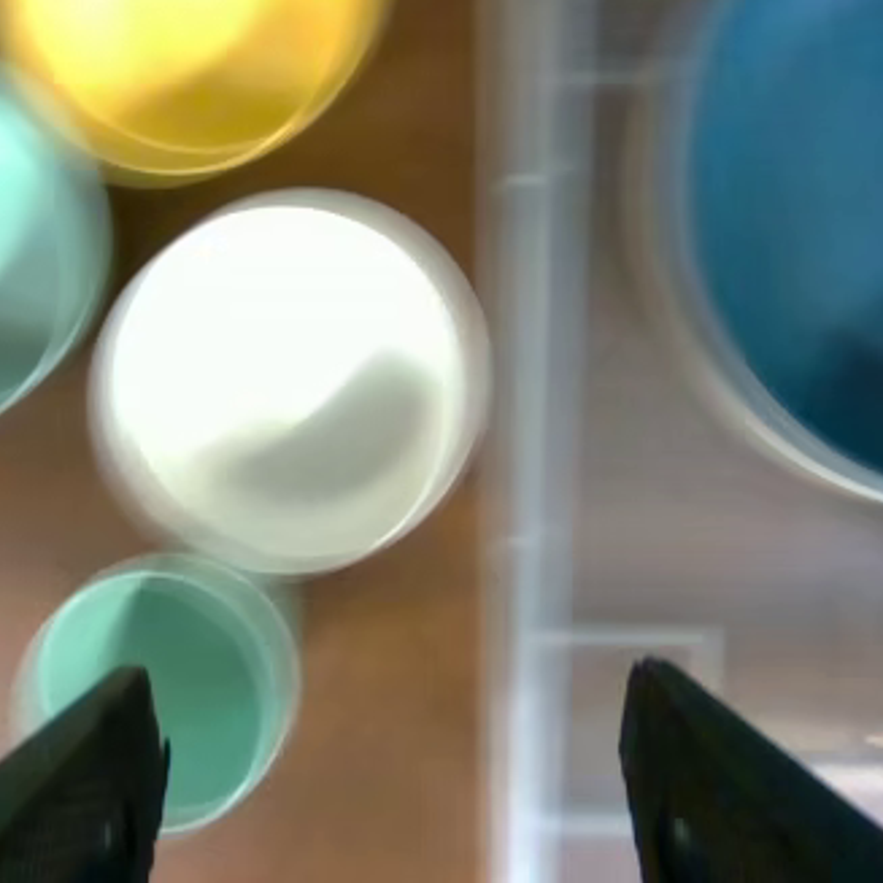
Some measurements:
Assuming x increases rightward, does the container at (287, 384) have a smaller x-coordinate than the image's centre pixel?
Answer:
yes
Want the container at (287, 384) farther from the image centre? Push it from which side, right or left?
Answer:
right
